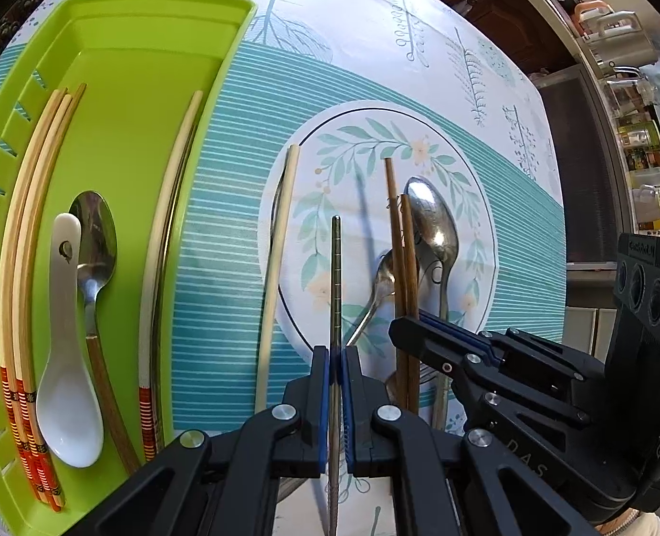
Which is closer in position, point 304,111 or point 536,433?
point 536,433

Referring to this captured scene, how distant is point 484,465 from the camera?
52 millimetres

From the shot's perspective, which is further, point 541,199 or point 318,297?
point 541,199

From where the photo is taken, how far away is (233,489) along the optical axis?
0.05m

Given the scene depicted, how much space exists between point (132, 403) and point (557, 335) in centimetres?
45.9

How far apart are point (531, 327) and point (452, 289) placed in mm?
158

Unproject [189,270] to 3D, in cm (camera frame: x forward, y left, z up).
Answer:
(12.8, 6.6, -0.1)

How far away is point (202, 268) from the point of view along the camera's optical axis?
0.428ft

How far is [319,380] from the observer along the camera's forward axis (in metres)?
0.09

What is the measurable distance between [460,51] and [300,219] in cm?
28.8

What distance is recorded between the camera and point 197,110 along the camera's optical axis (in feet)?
0.41

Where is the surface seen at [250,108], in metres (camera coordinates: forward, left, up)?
(0.142, 0.044, 0.089)

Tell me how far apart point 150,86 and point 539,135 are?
46.1 centimetres

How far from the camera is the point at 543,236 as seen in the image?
11.30 inches

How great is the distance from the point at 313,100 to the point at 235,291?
12.1 cm

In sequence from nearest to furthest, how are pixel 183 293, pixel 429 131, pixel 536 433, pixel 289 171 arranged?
pixel 536 433, pixel 183 293, pixel 289 171, pixel 429 131

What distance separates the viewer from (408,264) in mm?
152

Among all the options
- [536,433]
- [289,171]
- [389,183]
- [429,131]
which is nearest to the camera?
[536,433]

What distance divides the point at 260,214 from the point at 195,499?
0.13 m

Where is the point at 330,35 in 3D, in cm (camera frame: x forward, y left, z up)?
(16.7, -0.1, 17.2)

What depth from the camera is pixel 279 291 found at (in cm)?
14.7

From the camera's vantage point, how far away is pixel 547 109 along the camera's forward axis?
559mm

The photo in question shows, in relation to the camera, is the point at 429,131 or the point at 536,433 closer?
the point at 536,433
